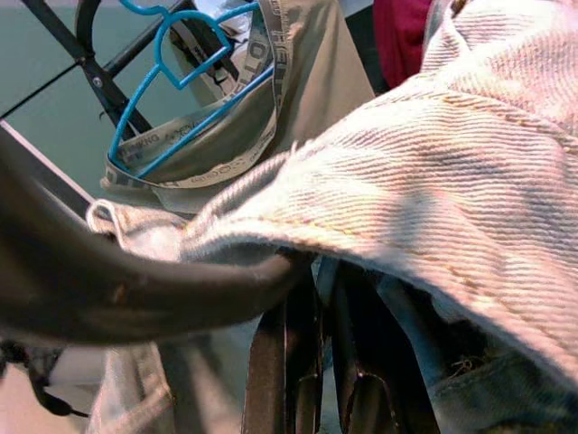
dark curved bar pixel ... x=135, y=288
range to the spot at pixel x=467, y=96 ... 0.071 m
